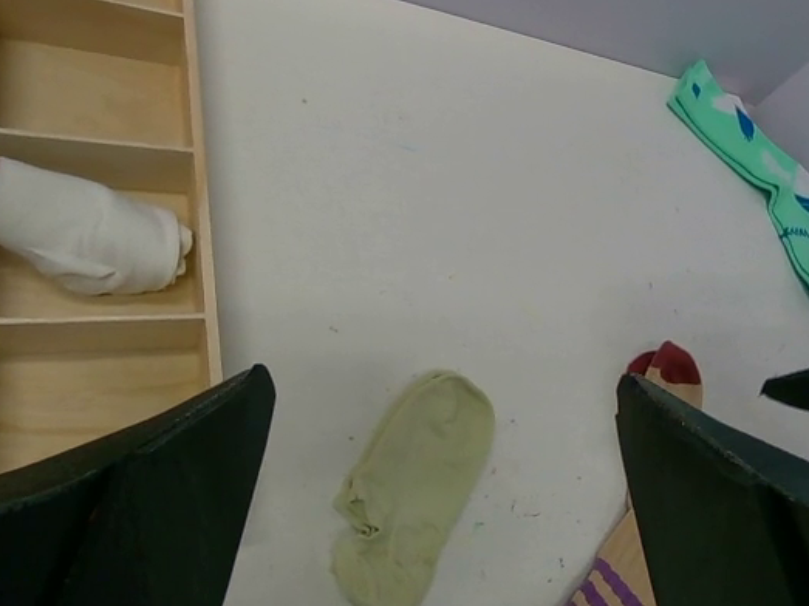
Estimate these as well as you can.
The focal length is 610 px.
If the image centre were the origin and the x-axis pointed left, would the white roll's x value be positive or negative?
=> positive
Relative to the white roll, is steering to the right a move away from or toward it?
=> away from
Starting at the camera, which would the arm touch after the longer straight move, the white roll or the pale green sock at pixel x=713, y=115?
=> the pale green sock
